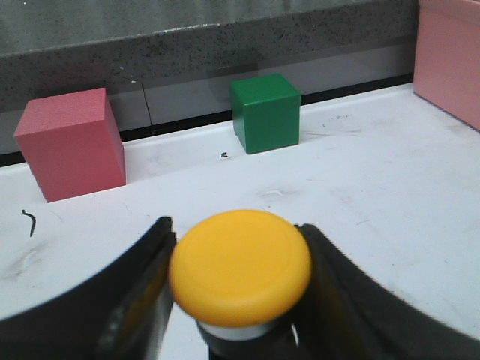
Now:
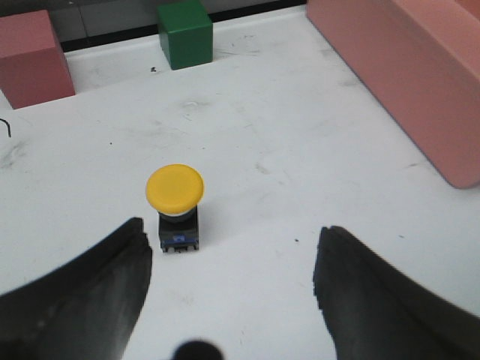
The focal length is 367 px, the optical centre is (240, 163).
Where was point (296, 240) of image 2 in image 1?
out of view
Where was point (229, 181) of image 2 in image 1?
hidden
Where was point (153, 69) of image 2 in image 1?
[224, 154]
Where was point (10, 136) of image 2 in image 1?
[31, 235]
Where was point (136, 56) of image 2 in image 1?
[205, 142]
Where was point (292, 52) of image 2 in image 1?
[406, 130]
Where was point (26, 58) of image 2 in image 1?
[67, 133]
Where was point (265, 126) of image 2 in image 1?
[390, 222]
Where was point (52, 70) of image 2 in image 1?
[99, 151]
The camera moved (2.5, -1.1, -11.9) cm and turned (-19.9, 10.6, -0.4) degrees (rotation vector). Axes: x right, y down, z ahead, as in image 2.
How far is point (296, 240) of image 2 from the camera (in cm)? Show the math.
In image 1: out of view, so can't triangulate
Depth ≈ 30.3 cm
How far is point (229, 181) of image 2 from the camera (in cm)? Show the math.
In image 1: hidden, so can't triangulate
Depth ≈ 33.1 cm
